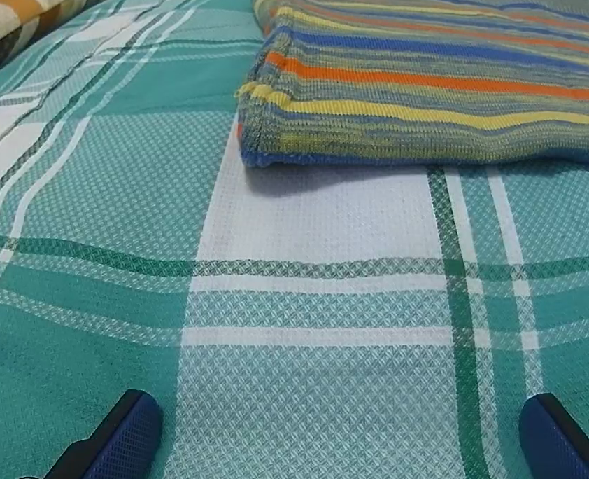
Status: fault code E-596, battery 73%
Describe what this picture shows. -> A piece of multicoloured striped fabric lies on a green and white checked cloth, with the tips of two gripper fingers at the bottom corners.
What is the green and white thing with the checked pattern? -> It is a cloth covering the surface, like a bedsheet.
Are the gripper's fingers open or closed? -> They are open, with a wide gap between them.
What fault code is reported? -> E-596
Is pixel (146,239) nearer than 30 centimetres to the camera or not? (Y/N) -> Y
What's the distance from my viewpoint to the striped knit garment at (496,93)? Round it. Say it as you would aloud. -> sixteen centimetres
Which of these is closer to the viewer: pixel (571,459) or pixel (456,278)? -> pixel (571,459)
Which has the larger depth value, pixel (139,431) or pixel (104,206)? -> pixel (104,206)
